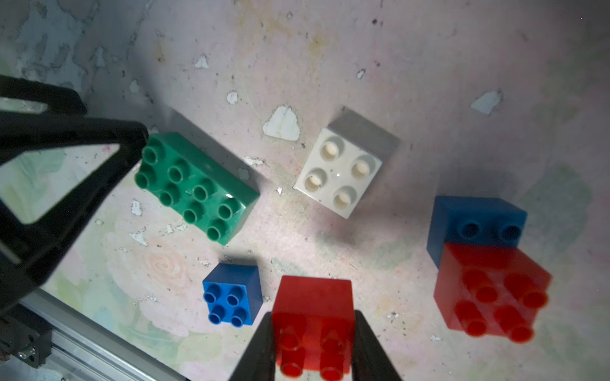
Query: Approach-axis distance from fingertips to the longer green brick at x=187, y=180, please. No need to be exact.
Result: about 5 centimeters
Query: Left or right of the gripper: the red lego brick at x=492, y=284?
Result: right
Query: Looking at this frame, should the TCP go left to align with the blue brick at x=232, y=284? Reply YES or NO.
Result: YES
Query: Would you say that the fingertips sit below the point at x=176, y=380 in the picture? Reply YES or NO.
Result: NO
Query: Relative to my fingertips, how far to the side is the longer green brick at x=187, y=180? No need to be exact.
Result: 7 centimeters left
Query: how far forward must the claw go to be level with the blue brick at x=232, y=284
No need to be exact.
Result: about 4 centimeters
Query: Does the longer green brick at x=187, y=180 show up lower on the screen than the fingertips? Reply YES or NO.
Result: NO
